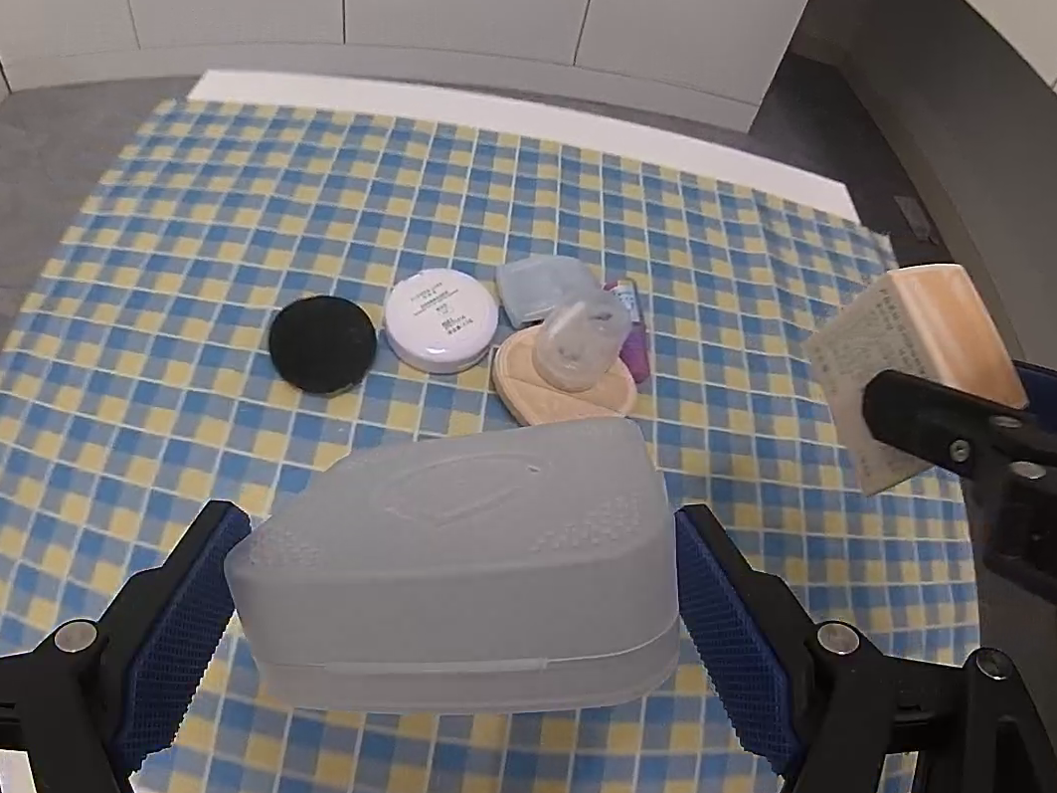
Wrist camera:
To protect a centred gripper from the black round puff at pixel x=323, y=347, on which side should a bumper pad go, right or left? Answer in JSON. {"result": "left"}
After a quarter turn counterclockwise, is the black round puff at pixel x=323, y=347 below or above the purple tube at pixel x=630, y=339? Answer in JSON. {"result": "below"}
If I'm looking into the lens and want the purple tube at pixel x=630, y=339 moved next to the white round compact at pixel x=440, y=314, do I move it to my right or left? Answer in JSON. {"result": "right"}
